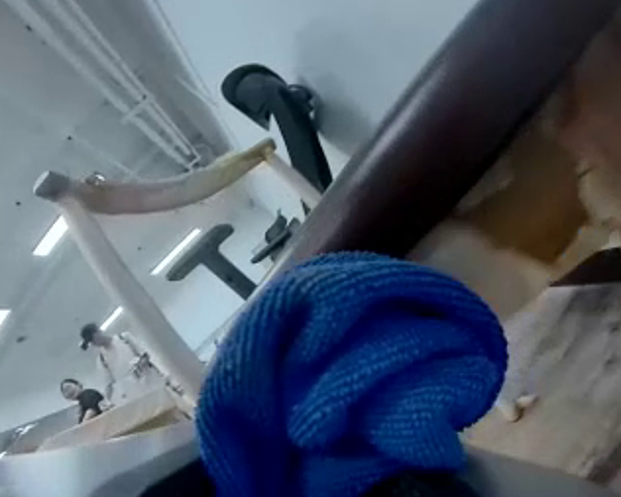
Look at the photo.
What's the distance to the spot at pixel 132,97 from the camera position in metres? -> Roughly 2.40 m from the viewpoint.
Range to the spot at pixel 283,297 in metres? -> The camera is 0.07 m from the spot at pixel 283,297.
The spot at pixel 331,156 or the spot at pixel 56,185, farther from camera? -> The spot at pixel 331,156 sits farther back.
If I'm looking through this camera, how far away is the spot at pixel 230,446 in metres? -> Around 0.06 m.
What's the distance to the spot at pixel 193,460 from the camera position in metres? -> 0.06 m, roughly.
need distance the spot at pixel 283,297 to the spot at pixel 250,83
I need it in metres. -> Around 0.99 m.
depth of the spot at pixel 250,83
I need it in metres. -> 0.88 m, roughly.
